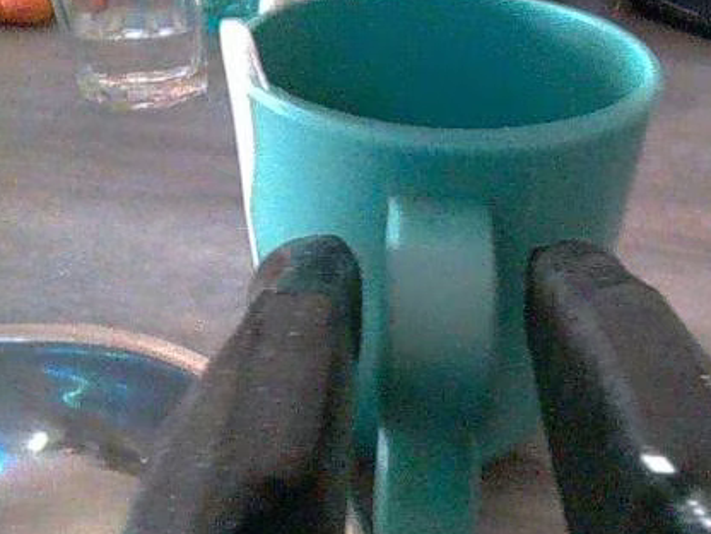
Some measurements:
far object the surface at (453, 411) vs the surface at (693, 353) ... The surface at (453, 411).
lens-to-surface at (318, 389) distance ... 6.5 cm.
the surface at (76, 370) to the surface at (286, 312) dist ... 9.2 cm.
